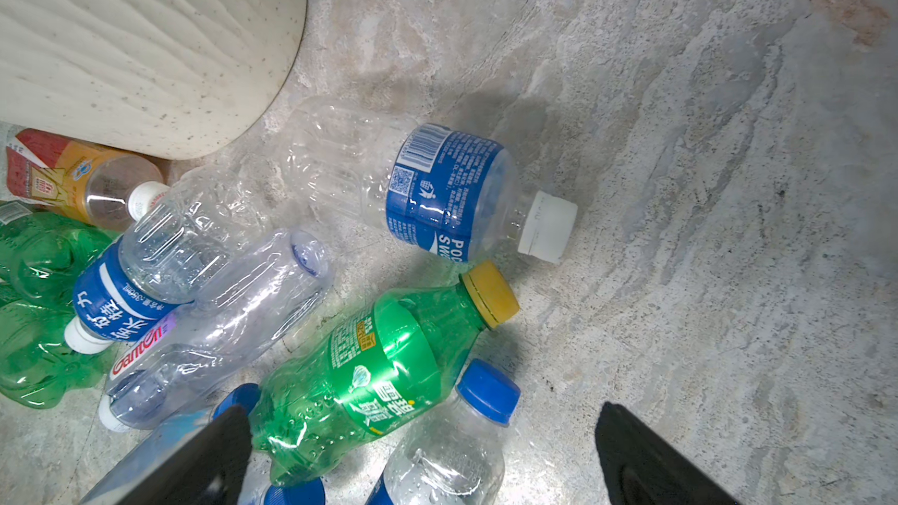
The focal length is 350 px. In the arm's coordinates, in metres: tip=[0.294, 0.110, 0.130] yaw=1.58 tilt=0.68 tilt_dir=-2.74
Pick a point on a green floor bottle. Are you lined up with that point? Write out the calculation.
Green floor bottle: at (2, 332)
Spot straight below the gripper: (468, 357)
Gap right in the picture ~ -0.341 m
Gap up in the picture ~ 0.002 m
Picture right, in the arm's axes = (cos(yaw), sin(yaw)) = (cos(1.58), sin(1.58)) = (-0.009, 1.000)
Picture up, in the arm's axes = (-sin(yaw), cos(yaw)) = (-1.000, -0.009)
Move = gap right * picture right + gap up * picture up = -0.341 * (-0.009, 1.000) + 0.002 * (-1.000, -0.009) = (0.001, -0.341) m
Target = tip + move = (0.294, 0.110) + (0.001, -0.341) = (0.295, -0.231) m
Distance to move = sqrt(0.001**2 + (-0.341)**2) = 0.341 m
Lined up (within 0.02 m)? 0.341 >= 0.02, so no
